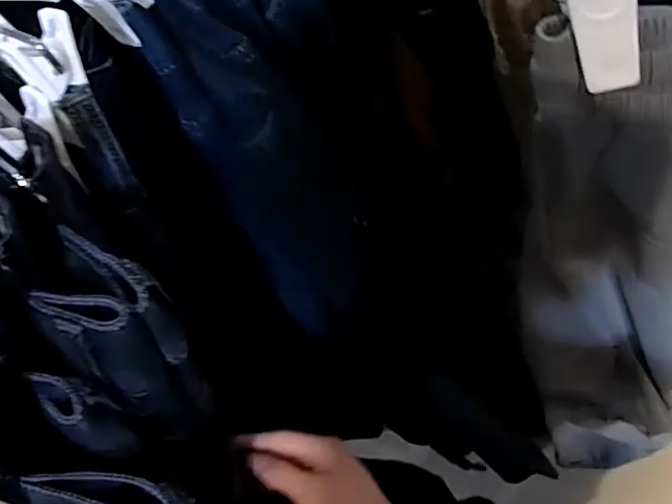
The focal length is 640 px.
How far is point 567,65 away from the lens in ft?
0.65

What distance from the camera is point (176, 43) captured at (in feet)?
0.98

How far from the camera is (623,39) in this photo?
18.4cm

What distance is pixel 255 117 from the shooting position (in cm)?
34.0

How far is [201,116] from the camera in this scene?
32.3 cm

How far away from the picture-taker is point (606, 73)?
0.20 meters

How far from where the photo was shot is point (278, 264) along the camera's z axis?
42.6cm
